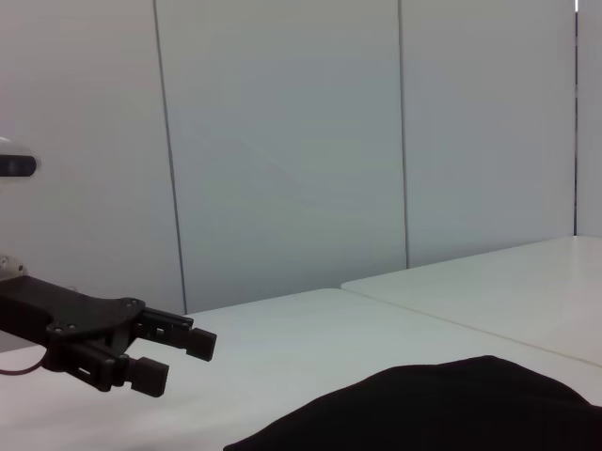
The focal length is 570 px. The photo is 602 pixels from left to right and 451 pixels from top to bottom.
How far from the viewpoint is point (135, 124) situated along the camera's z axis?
824 millimetres

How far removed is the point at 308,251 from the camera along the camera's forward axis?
3.097ft

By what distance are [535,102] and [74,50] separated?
801 millimetres

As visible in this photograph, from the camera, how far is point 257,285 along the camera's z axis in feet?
3.009

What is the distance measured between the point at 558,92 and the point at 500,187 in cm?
21.6

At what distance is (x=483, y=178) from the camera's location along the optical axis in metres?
1.058

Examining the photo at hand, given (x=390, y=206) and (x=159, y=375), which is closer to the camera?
(x=159, y=375)

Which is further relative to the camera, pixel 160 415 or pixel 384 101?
pixel 384 101

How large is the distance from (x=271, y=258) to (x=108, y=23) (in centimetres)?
41.6

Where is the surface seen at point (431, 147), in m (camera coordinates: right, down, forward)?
(0.220, -0.141, 1.008)

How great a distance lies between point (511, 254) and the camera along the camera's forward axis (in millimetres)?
1043

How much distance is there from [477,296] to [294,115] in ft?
1.291

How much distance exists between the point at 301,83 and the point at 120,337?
0.609m

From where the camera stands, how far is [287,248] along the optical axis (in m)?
0.929

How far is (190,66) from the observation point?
2.759 ft

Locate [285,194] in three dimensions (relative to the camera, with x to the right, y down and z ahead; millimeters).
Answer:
(-34, -53, 918)

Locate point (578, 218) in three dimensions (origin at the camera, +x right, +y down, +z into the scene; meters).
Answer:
(0.538, -0.018, 1.142)

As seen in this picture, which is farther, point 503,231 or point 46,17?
point 503,231

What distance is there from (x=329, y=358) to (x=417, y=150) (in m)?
0.530

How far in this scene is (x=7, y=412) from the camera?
49.6 cm

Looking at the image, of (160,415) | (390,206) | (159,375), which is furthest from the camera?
(390,206)

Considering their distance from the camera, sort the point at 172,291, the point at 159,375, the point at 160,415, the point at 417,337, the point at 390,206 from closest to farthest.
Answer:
the point at 159,375
the point at 160,415
the point at 417,337
the point at 172,291
the point at 390,206

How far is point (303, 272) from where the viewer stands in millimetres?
944
